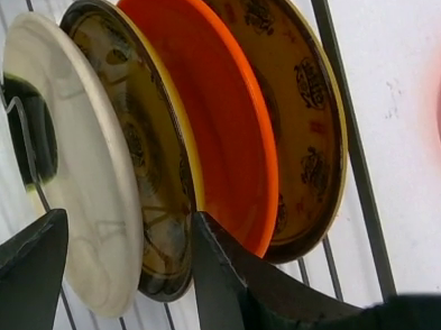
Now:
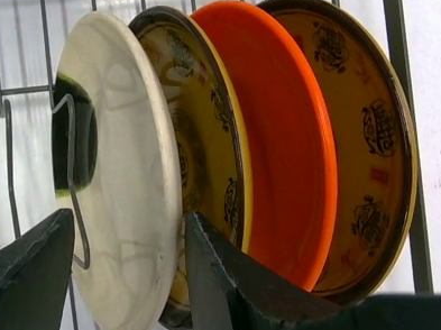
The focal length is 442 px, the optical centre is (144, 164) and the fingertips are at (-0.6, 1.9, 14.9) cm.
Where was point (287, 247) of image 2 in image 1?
[244, 207]
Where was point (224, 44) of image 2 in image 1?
[156, 24]
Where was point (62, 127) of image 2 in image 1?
[18, 125]
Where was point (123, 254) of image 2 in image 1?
[97, 236]
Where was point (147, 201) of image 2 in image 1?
[109, 185]
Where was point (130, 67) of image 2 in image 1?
[73, 65]
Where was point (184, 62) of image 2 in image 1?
[121, 47]
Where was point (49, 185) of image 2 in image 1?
[18, 181]
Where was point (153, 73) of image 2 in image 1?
[89, 69]
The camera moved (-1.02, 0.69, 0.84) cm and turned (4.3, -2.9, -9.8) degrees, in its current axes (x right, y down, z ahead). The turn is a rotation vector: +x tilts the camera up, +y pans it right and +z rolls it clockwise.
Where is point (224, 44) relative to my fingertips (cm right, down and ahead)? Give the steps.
In image 1: (156, 24)
Lens distortion: small
Corrected for the turn = (156, 24) rotated by (-4.3, 2.9, 9.8) degrees = (198, 65)
Disparity in x = 198 - 224 = -26 px
Pixels from centre = 198 - 144 = 54 px
Depth = (focal length · move right - pixels from centre · move ahead) / disparity = (442 · (-1.02) - 54 · 0.84) / (-26) = (-450.84 - 45.36) / (-26) = -496.2 / (-26) = 19.1 cm
Right of the camera = (x - centre x) · depth / focal length = (224 - 144) · 19.1 / 442 = 3.5 cm
Down from the camera = (y - centre y) · depth / focal length = (44 - 164) · 19.1 / 442 = -5.2 cm
Offset = (right, down, depth) - fingertips = (3.5, -5.2, 19.1) - (-0.6, 1.9, 14.9) = (4.1, -7.1, 4.2) cm
Is that point where the fingertips would close? no
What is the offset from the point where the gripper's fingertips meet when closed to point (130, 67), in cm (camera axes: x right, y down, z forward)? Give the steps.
In image 1: (73, 65)
Lens distortion: small
Corrected for the turn = (73, 65) rotated by (-4.3, 2.9, 9.8) degrees = (111, 91)
Disparity in y = 91 - 67 = 24 px
Pixels from centre = 91 - 164 = -73 px
Depth = (focal length · move down - pixels from centre · move ahead) / disparity = (442 · 0.69 - (-73) · 0.84) / 24 = (304.98 - (-61.32)) / 24 = 366.3 / 24 = 15.3 cm
Right of the camera = (x - centre x) · depth / focal length = (130 - 144) · 15.3 / 442 = -0.5 cm
Down from the camera = (y - centre y) · depth / focal length = (67 - 164) · 15.3 / 442 = -3.4 cm
Offset = (right, down, depth) - fingertips = (-0.5, -3.4, 15.3) - (-0.6, 1.9, 14.9) = (0.1, -5.3, 0.4) cm
Is that point where the fingertips would close? no
